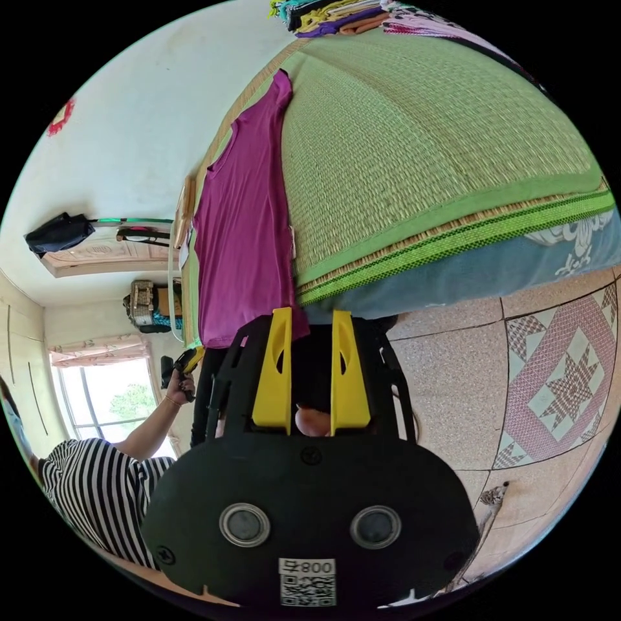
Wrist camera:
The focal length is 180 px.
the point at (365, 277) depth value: 14.6 centimeters
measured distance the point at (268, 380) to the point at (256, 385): 0.5 centimeters
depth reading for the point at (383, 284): 15.0 centimeters
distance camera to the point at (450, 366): 56.4 centimeters
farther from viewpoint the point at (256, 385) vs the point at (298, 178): the point at (298, 178)
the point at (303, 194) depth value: 19.5 centimeters
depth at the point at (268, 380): 7.3 centimeters
